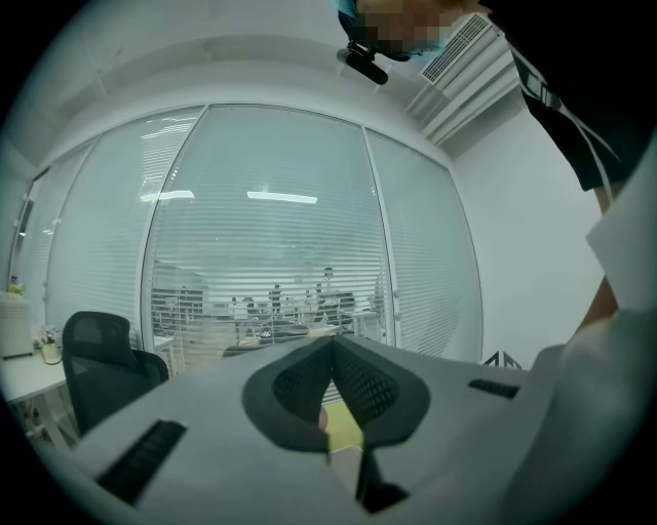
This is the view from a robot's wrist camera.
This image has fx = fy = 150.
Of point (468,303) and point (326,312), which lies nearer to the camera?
point (326,312)
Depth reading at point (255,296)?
~48.9 cm
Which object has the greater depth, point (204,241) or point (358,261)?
point (358,261)
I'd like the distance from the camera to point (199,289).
~42.7 cm
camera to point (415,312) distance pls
~69.3 cm
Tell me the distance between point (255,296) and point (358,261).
~42.1 cm
